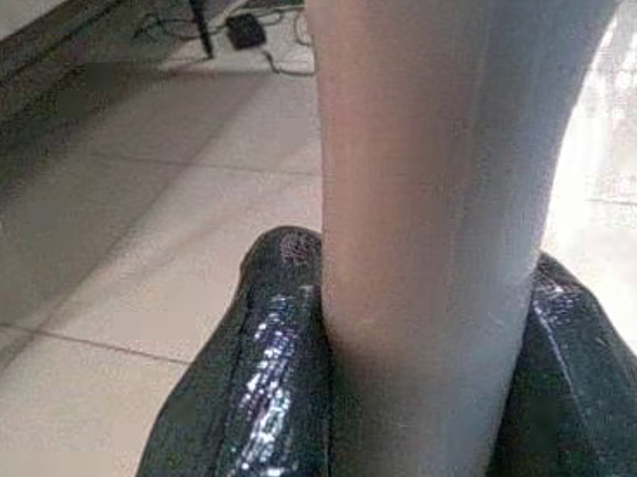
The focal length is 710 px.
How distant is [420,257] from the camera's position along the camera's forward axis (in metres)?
0.059

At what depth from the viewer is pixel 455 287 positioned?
2.37 inches

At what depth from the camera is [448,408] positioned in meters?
0.069

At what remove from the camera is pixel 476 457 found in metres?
0.076

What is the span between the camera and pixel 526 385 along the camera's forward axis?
71 millimetres

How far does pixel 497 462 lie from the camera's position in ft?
0.257

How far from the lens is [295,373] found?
64mm

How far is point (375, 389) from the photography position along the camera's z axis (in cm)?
6.9

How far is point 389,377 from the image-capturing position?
2.65 inches
